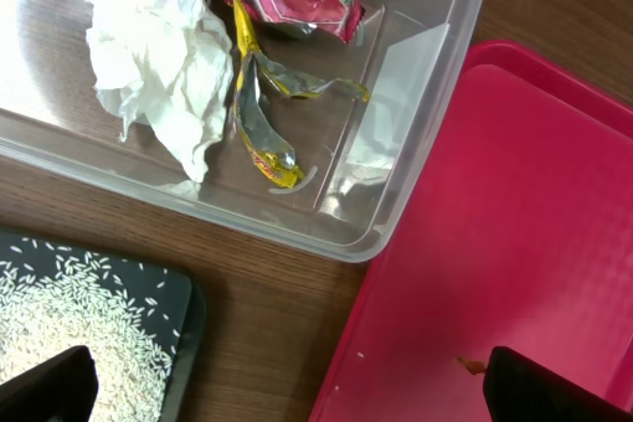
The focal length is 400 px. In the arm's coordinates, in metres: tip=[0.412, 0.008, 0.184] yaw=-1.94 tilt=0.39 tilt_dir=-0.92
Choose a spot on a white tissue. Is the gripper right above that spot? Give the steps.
White tissue: pixel (159, 42)
Going straight down, the gripper lands at: (234, 238)
Offset right in the image: about -0.044 m
Offset up in the image: about 0.118 m
Image right, in the arm's axes = (cos(yaw), sin(yaw)) = (cos(-1.94), sin(-1.94)) = (-0.361, -0.933)
Image up, in the arm's axes = (-sin(yaw), cos(yaw)) = (0.933, -0.361)
Move = offset right * image right + offset up * image up = -0.044 * (-0.361, -0.933) + 0.118 * (0.933, -0.361) = (0.126, -0.002) m
Goal = tip + move = (0.412, 0.008) + (0.126, -0.002) = (0.538, 0.006) m
Length of the move = sqrt(0.126^2 + (-0.002)^2) = 0.126 m
Lined up (within 0.02 m)? 0.126 >= 0.02, so no
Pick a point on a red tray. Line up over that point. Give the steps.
Red tray: pixel (534, 260)
Going straight down, the gripper lands at: (234, 238)
Offset right in the image: about 0.250 m
Offset up in the image: about -0.025 m
Image right, in the arm's axes = (cos(yaw), sin(yaw)) = (cos(-1.94), sin(-1.94)) = (-0.361, -0.933)
Image up, in the arm's axes = (-sin(yaw), cos(yaw)) = (0.933, -0.361)
Move = offset right * image right + offset up * image up = 0.250 * (-0.361, -0.933) + (-0.025) * (0.933, -0.361) = (-0.114, -0.224) m
Goal = tip + move = (0.412, 0.008) + (-0.114, -0.224) = (0.298, -0.216) m
Length of the move = sqrt((-0.114)^2 + (-0.224)^2) = 0.251 m
Lined up already (within 0.02 m)? 0.251 >= 0.02, so no
